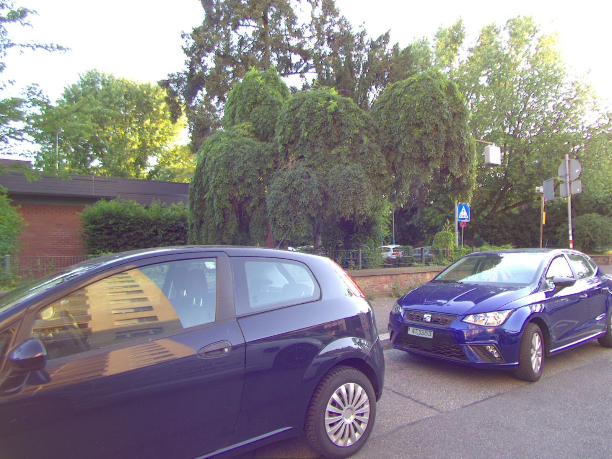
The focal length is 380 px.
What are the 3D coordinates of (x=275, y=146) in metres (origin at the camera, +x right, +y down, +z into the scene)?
(-0.84, -2.16, 10.18)

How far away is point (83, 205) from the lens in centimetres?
1259

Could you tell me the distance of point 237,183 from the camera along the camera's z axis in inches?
385

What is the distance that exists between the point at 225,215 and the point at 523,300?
7.52m

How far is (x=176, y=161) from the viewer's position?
4716cm

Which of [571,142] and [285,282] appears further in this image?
[571,142]

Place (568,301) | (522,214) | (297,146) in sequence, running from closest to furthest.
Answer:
(568,301) < (297,146) < (522,214)

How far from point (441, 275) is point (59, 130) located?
32.1 feet

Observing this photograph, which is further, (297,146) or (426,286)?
(297,146)

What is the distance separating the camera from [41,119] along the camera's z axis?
8382mm

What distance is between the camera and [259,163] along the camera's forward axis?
990 cm

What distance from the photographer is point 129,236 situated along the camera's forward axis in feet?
43.9

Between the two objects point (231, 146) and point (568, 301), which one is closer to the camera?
point (568, 301)

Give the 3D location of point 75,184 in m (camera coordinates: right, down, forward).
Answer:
(-8.86, -1.64, 14.22)

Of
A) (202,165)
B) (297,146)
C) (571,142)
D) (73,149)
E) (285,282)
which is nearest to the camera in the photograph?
(285,282)

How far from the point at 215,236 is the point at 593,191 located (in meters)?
32.4

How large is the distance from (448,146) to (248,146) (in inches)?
198

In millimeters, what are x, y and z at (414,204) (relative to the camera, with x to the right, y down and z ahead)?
(11727, -2589, 41184)

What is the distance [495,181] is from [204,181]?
1153 inches

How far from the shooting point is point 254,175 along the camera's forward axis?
9863mm

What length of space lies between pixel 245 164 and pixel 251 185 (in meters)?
0.56

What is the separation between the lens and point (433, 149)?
29.8 feet

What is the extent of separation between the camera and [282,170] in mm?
9938
